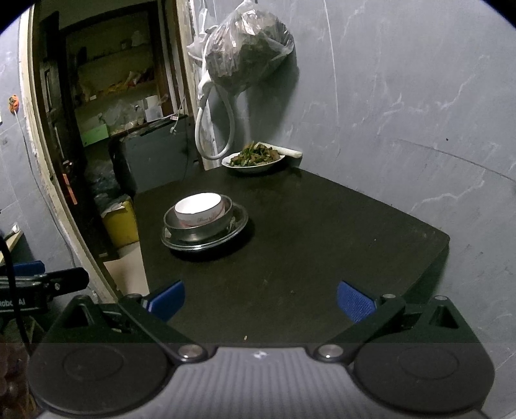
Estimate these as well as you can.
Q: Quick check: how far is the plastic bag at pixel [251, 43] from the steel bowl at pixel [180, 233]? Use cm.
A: 48.6 cm
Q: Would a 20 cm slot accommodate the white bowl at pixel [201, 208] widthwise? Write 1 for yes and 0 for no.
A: 1
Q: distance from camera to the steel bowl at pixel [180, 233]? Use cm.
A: 37.5 cm
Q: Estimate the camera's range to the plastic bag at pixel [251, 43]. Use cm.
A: 47.6 cm
